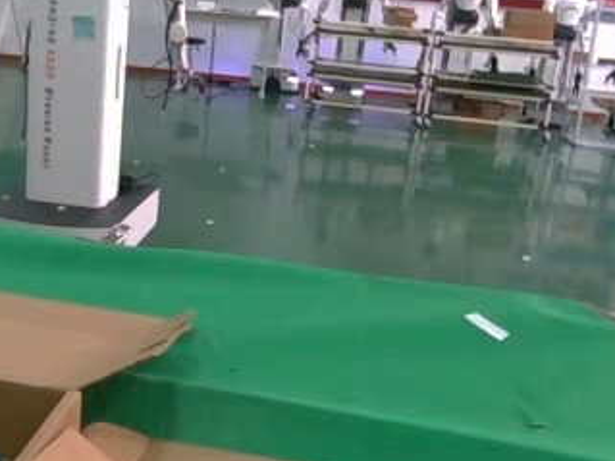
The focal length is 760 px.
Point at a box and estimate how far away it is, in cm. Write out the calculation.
Position in the image: (521, 24)
Edges: (505, 21), (555, 27)
Apparent size = sqrt((555 - 505)^2 + (27 - 21)^2) = 50 px
Actual size: about 37.0 cm
Distance = focal length * actual size / apparent size = 760 * 37.0 / 50 = 562.4 cm
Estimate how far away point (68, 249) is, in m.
0.788
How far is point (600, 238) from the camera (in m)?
3.660
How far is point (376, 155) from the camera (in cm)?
487.0
